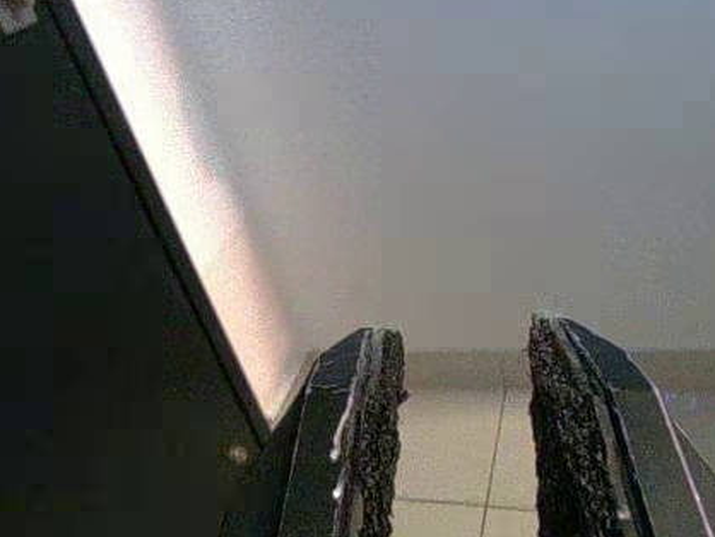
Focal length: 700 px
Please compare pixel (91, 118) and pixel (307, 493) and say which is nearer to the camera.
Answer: Pixel (307, 493)
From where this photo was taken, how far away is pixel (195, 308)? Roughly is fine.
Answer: Around 98 centimetres
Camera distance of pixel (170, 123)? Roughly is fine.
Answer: Around 96 centimetres
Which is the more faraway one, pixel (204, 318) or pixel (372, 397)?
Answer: Pixel (204, 318)
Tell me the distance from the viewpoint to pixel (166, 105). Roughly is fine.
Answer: Around 96 centimetres
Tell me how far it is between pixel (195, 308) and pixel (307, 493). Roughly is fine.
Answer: Around 93 centimetres
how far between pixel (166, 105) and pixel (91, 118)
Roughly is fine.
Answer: Around 15 centimetres
